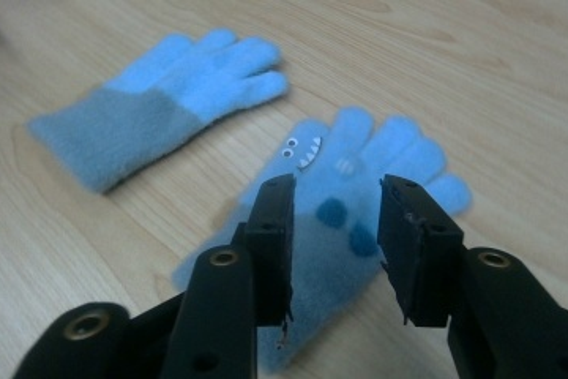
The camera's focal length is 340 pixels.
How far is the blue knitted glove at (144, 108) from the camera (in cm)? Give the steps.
True span ≈ 12.8 cm
Edge pixels: (57, 156), (267, 41)
Span in pixels = √((267 - 57)² + (156 - 41)²) = 239 px
Depth = focal length · true span / span in pixels = 340 · 12.8 / 239 = 18.2 cm
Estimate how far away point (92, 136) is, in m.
0.163
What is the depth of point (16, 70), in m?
0.211
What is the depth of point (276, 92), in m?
0.192
